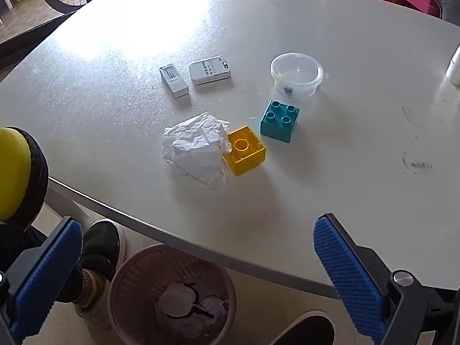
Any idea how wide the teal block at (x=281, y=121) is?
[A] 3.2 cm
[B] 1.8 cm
A
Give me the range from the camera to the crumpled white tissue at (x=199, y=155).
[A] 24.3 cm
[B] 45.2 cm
A
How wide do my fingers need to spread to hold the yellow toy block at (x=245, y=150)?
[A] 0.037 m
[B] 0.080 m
A
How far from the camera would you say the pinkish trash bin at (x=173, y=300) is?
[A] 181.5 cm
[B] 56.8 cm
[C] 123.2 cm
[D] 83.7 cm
B
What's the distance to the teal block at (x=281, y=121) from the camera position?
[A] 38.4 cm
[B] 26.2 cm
B
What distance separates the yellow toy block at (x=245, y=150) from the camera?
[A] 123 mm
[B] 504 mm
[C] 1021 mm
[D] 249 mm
D
